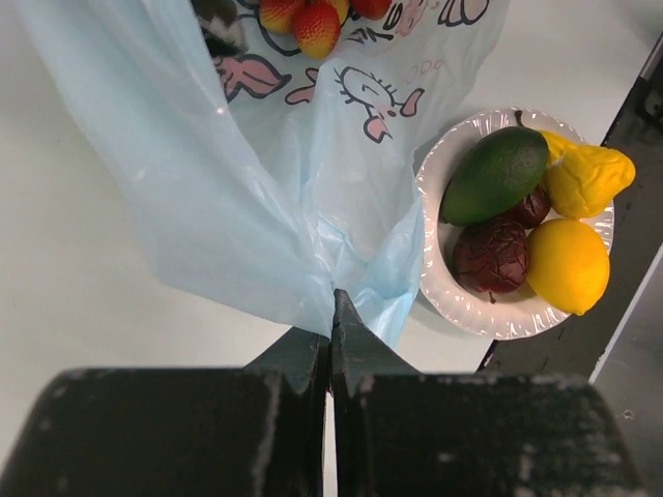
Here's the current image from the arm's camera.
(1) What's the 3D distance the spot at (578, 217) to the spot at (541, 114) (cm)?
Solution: 9.8 cm
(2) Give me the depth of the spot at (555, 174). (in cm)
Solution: 33.6 cm
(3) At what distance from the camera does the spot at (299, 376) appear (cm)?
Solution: 7.5 cm
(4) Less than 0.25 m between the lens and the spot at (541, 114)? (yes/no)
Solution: No
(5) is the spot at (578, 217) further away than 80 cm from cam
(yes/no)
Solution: No
